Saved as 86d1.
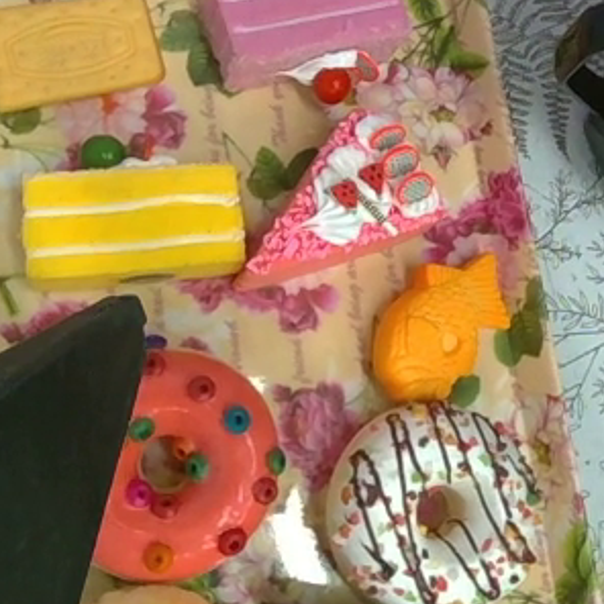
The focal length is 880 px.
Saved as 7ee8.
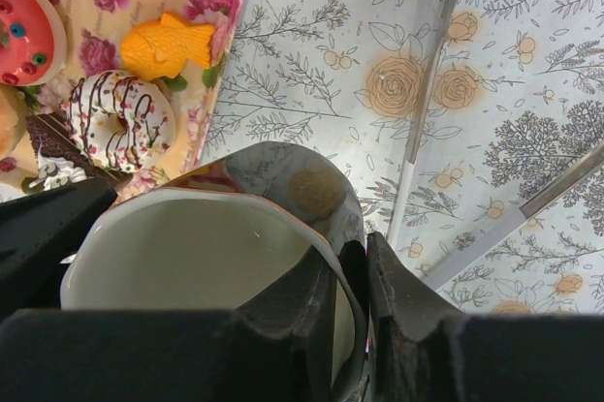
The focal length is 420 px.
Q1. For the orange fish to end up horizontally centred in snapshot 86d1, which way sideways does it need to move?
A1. left

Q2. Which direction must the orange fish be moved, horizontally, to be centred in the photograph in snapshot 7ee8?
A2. right

